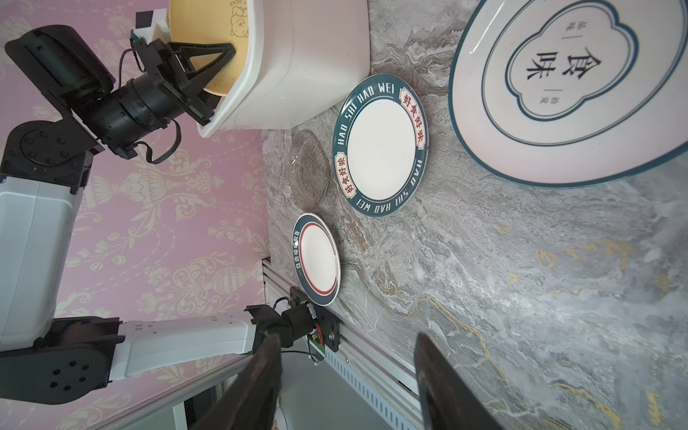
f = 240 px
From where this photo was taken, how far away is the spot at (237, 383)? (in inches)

2.7 inches

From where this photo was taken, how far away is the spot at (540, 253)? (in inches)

8.7 inches

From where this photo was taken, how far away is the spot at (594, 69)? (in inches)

7.1 inches

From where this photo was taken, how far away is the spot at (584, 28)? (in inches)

7.1 inches

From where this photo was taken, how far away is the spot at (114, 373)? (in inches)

12.5 inches

